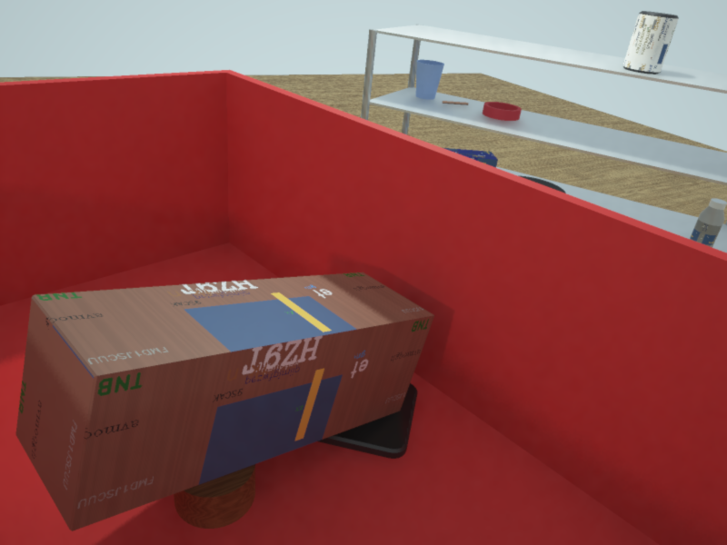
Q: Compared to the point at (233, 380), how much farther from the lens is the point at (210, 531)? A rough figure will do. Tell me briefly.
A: Estimated 2 inches.
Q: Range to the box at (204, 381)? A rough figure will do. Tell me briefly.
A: Somewhere near 9 inches.
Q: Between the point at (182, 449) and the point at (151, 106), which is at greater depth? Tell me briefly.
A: The point at (151, 106), by depth.
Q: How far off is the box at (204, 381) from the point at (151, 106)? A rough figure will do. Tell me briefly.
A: roughly 12 inches
